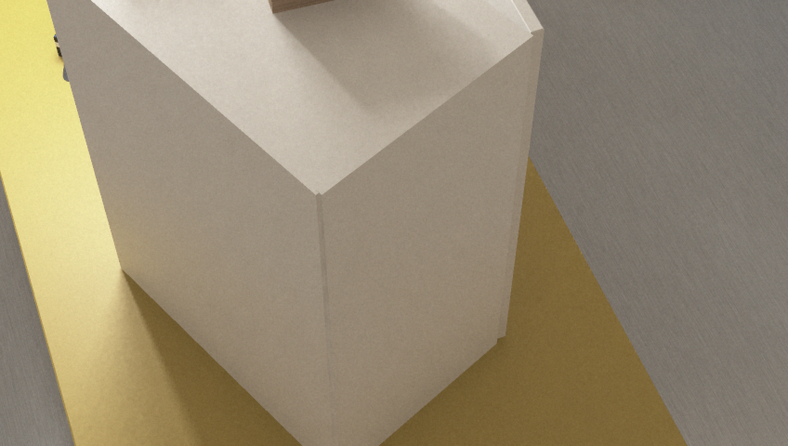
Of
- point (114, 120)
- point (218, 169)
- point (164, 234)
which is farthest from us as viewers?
point (164, 234)

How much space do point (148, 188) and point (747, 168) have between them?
5.378 feet

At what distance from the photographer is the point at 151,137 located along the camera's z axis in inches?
56.68

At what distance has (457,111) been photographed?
1.30 m

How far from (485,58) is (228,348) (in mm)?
558

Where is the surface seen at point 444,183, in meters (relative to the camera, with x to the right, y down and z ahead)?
(0.048, -0.038, 1.371)

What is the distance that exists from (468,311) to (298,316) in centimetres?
27.3

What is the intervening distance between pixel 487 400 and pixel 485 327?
91 mm

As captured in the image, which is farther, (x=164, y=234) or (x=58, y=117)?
(x=58, y=117)

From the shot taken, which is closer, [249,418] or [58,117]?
[249,418]

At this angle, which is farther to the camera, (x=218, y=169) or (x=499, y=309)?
(x=499, y=309)

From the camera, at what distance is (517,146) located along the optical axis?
1.44 m

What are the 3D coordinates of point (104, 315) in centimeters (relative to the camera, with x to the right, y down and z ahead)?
(-36.2, 11.6, 178.9)

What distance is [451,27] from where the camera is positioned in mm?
1320

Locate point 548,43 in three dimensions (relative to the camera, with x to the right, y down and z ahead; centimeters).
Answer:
(33.0, -38.4, 305.8)

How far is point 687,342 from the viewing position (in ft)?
8.63

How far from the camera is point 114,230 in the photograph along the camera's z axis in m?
1.75

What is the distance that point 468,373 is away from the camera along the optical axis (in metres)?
1.74

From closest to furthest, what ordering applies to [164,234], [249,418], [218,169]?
[218,169] < [164,234] < [249,418]

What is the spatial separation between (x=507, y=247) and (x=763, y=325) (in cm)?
120.7

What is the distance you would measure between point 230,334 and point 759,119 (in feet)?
5.38

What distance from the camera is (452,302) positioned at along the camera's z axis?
157.4 centimetres

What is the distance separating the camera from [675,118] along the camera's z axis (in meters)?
2.94
